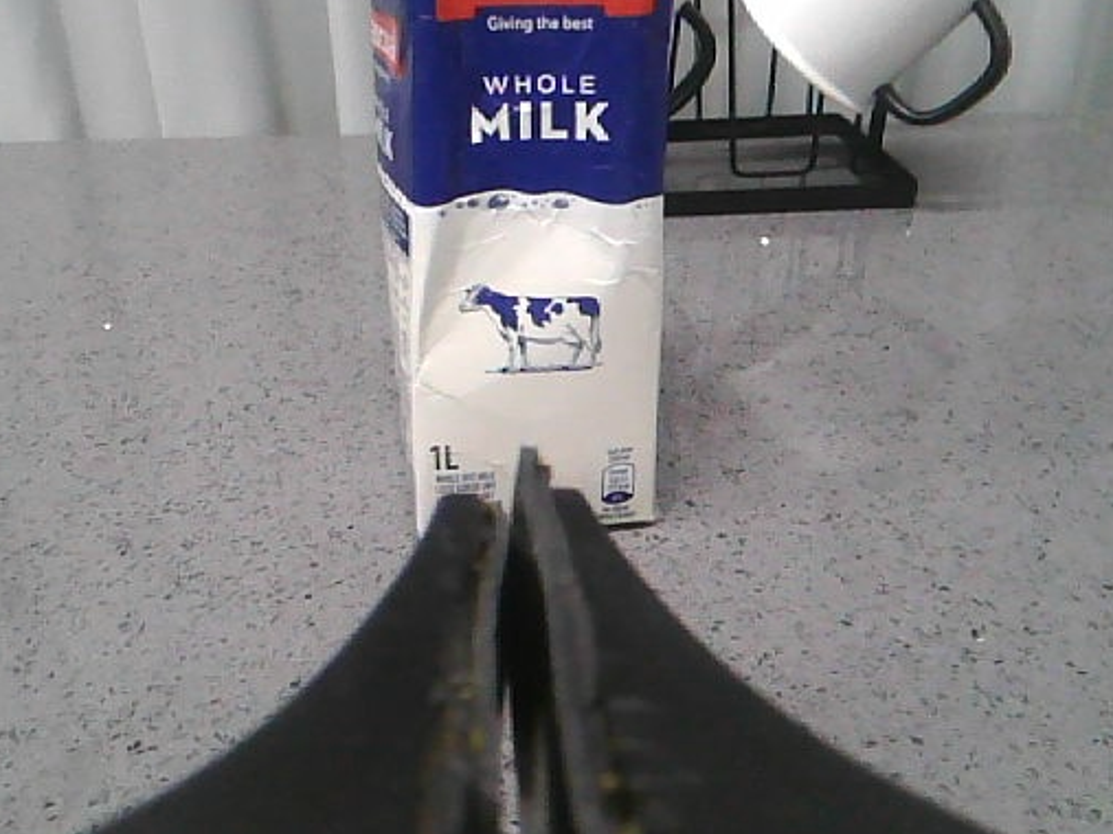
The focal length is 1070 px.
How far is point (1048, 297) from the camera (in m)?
0.475
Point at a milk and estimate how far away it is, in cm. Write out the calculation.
Location: (525, 172)
Edges: (382, 189), (662, 177)
Size in the image = √((662 − 382)² + (189 − 177)²) = 280 px
Actual size ≈ 7.7 cm
Distance = focal length × actual size / size in the image = 1070 × 7.7 / 280 = 29.4 cm
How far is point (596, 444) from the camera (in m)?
0.317
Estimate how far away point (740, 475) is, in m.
0.362
